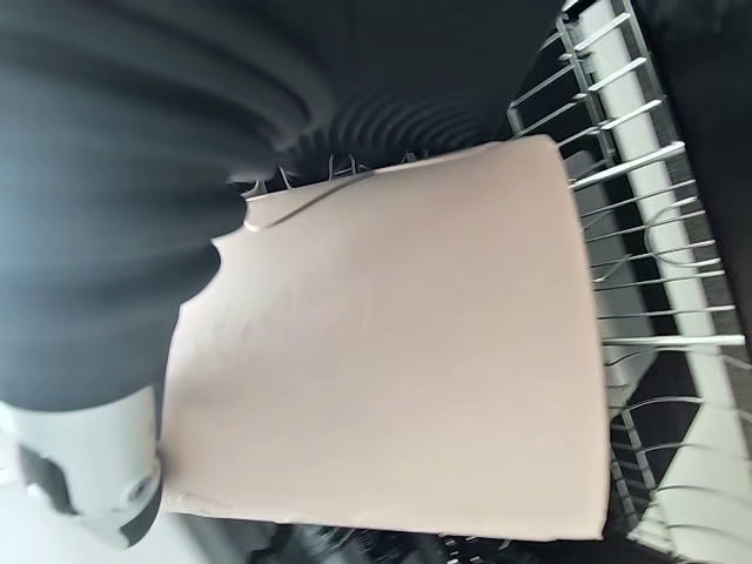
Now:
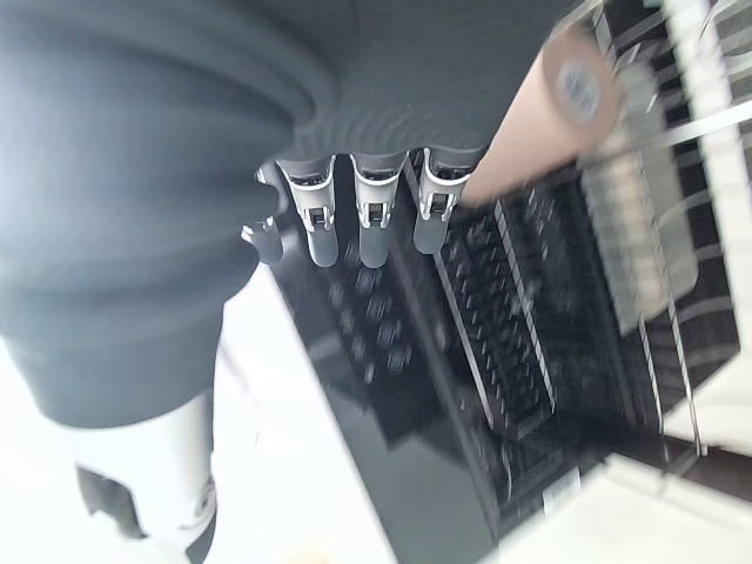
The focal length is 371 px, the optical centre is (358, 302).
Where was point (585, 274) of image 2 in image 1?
hidden
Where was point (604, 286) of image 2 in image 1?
hidden
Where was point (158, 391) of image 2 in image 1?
on the gripper
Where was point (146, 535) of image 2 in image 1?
on the gripper
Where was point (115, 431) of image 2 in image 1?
on the gripper
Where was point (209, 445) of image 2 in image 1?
on the gripper
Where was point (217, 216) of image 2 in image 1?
on the gripper
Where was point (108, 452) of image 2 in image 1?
on the gripper
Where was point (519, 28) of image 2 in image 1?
on the gripper
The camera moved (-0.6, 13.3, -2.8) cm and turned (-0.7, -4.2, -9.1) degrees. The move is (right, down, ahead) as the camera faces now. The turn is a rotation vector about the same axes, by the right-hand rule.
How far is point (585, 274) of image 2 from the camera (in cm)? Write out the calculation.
Same point in image 1: hidden, so can't triangulate
Estimated depth ≈ 42.3 cm
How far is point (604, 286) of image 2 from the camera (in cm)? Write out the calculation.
Same point in image 1: hidden, so can't triangulate
Estimated depth ≈ 42.8 cm
